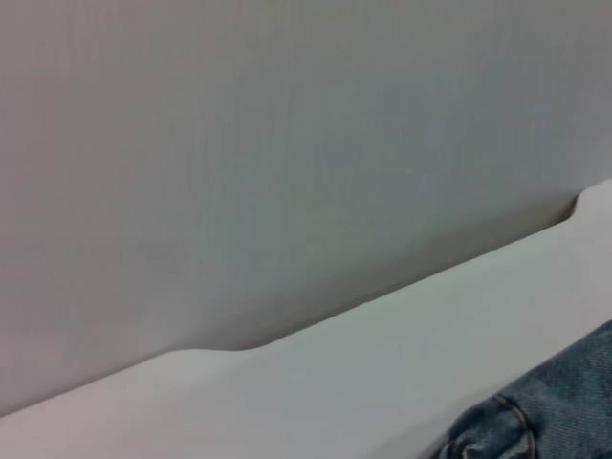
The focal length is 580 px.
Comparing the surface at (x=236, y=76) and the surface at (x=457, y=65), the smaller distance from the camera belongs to the surface at (x=236, y=76).
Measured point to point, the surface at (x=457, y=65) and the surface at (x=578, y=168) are 0.21m apart.
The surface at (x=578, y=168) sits 0.51m from the camera.
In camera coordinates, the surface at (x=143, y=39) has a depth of 0.25m.
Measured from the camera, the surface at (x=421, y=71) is 0.34m away.
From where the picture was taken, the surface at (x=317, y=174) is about 0.35m away.
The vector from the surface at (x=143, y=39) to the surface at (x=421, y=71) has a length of 0.17m.
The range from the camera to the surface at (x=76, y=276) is 0.30m.
